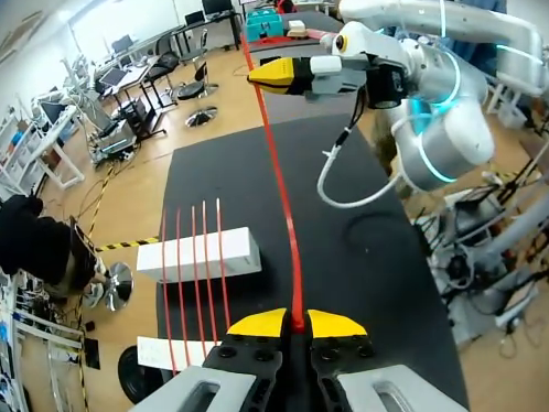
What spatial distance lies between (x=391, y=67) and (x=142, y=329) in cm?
172.0

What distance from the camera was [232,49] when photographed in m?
3.76

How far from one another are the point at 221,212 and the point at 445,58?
0.62 meters

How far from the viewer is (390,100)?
235 mm

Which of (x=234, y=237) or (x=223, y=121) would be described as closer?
(x=234, y=237)

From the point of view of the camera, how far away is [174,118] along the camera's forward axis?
98.80 inches

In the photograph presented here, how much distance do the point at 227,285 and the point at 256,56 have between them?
1548 mm

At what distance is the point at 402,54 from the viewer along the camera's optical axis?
0.736 feet

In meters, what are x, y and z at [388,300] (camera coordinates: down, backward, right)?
(0.209, -0.440, 0.247)

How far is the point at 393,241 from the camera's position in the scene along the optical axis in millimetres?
515

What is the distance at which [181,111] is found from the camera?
257.7 cm

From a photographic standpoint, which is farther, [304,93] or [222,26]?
[222,26]

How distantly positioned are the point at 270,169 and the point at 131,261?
143.6 cm

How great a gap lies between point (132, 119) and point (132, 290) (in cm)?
189.3

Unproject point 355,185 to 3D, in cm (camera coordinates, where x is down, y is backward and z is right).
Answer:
(-5.8, -62.2, 22.5)

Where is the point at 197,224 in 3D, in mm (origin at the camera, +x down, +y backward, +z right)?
(50, -630, -215)

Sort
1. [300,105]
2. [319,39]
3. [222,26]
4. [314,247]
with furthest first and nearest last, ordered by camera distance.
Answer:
[222,26], [300,105], [319,39], [314,247]

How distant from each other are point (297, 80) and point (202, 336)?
42.0 centimetres

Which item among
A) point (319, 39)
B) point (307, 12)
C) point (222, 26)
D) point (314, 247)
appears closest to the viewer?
point (314, 247)

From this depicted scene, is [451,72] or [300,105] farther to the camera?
[300,105]

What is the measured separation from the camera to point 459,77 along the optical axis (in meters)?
0.23

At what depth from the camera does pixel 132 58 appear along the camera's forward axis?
11.636 ft

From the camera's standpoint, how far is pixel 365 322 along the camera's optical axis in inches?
16.75
